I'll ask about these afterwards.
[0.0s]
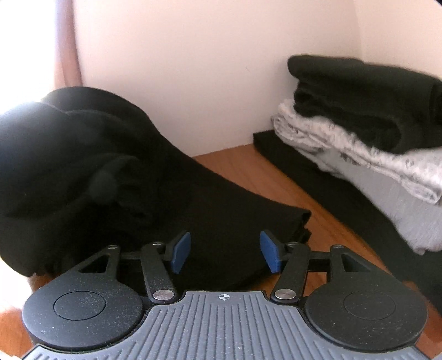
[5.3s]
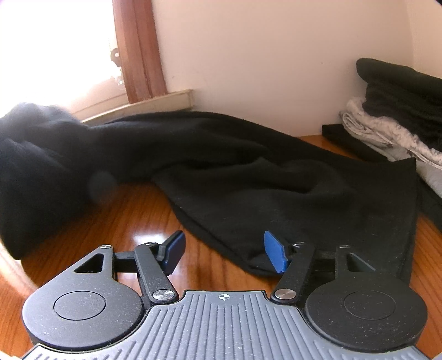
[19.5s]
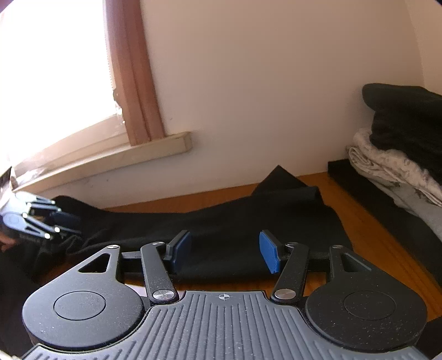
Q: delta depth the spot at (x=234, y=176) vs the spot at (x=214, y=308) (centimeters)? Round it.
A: The spot at (x=234, y=176) is 35 centimeters farther back.
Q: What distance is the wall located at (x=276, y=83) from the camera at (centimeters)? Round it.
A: 33 centimeters or so.
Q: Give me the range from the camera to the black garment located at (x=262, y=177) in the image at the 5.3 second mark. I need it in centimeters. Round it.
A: Roughly 22 centimeters.
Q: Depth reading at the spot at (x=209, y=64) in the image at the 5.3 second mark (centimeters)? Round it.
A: About 33 centimeters.
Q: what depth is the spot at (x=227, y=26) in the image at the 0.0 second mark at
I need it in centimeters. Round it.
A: It's 28 centimeters away.
